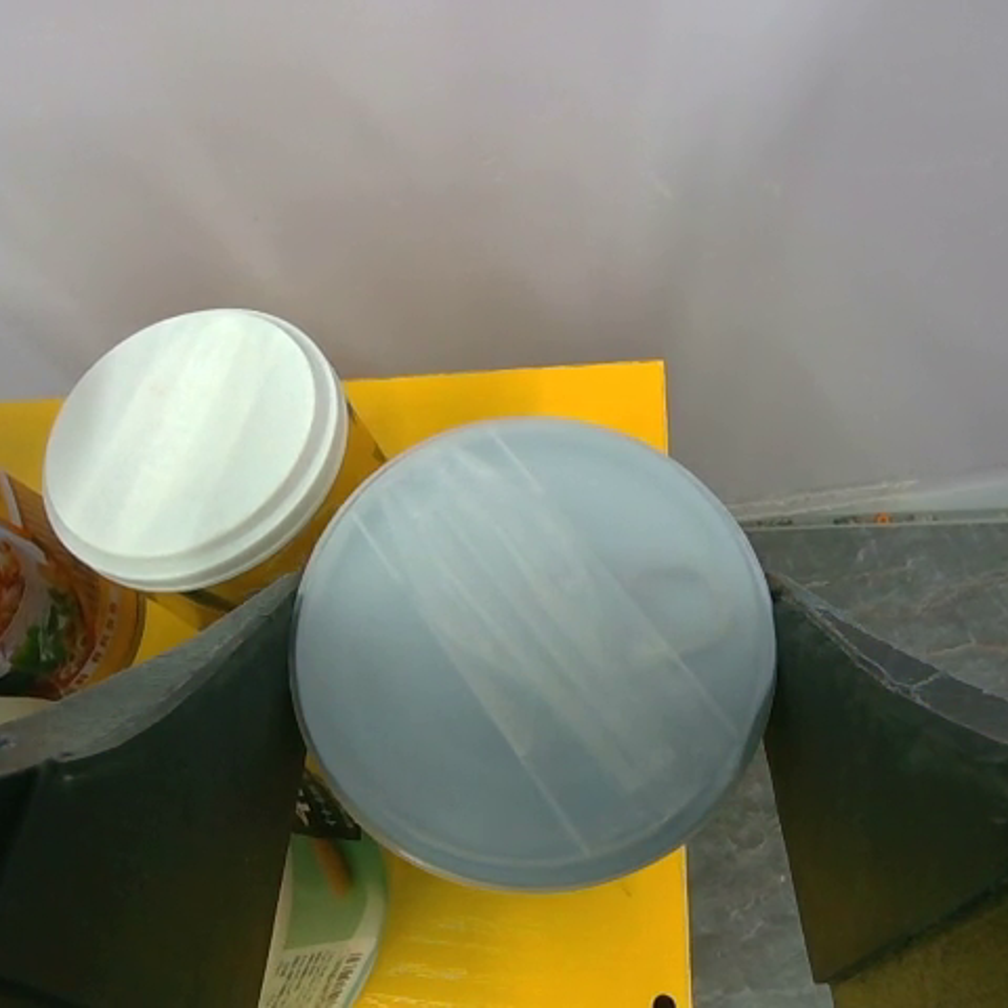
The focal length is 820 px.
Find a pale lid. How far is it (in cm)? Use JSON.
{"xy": [198, 442], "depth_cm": 16.9}
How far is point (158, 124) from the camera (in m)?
0.304
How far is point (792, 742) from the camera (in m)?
0.119
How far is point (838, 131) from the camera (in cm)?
31.3
